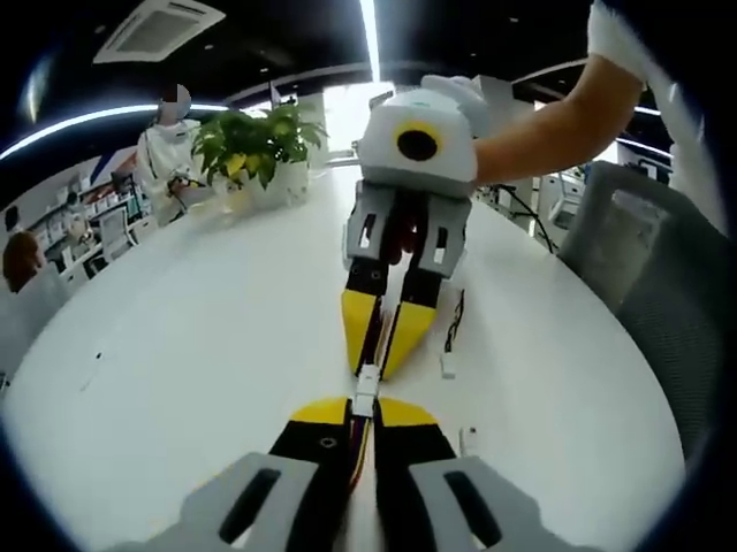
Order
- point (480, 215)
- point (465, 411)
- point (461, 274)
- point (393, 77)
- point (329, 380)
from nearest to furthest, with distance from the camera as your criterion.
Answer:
point (465, 411) < point (329, 380) < point (461, 274) < point (480, 215) < point (393, 77)

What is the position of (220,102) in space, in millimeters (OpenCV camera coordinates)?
(-2907, -3665, 3150)

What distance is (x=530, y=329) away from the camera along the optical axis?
0.533 ft

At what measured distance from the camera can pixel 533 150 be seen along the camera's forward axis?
19.6cm

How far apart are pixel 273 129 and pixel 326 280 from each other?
1.596 ft

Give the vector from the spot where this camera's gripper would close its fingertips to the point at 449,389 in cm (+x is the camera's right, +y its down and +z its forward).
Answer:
(5.3, 1.1, 0.6)

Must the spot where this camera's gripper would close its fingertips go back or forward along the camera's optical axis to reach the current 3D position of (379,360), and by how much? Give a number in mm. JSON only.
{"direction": "forward", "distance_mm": 27}

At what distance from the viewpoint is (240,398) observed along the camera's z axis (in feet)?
0.43

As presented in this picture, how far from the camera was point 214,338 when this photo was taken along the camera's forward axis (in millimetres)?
182

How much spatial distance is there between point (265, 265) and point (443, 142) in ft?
0.85

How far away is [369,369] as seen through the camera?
0.14 meters

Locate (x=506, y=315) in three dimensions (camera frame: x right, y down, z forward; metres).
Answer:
(0.118, 0.025, 0.181)

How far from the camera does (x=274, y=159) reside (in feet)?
1.69

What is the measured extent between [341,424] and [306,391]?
6.4 cm

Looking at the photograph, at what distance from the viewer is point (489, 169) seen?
219mm

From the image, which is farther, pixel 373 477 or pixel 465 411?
pixel 465 411

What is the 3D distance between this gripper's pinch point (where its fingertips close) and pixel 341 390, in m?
0.02

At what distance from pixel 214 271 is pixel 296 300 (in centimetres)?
17.2

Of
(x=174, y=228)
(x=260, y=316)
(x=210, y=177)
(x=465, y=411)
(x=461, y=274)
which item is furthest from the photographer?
(x=174, y=228)

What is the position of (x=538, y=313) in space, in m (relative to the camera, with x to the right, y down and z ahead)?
(0.154, 0.024, 0.177)

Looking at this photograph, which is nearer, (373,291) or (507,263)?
(373,291)

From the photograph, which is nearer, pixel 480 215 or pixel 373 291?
pixel 373 291

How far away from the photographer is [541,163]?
0.668 ft

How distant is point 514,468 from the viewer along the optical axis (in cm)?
7.9

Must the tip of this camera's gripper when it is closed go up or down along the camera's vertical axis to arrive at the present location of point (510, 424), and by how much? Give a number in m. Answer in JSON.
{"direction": "down", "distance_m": 0.027}

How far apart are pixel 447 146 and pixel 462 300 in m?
0.13

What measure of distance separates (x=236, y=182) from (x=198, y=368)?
53.3cm
